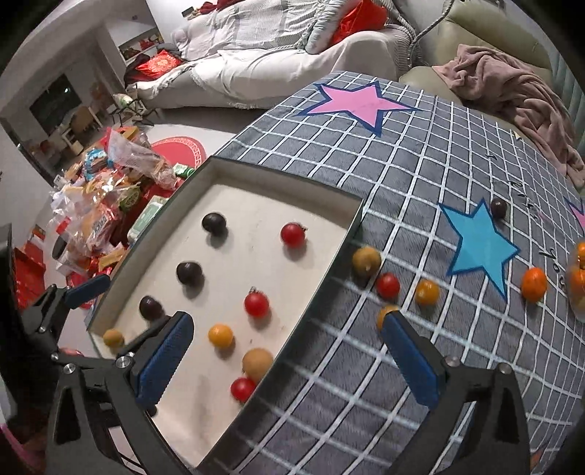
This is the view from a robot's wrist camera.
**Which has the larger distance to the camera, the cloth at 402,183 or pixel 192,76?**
pixel 192,76

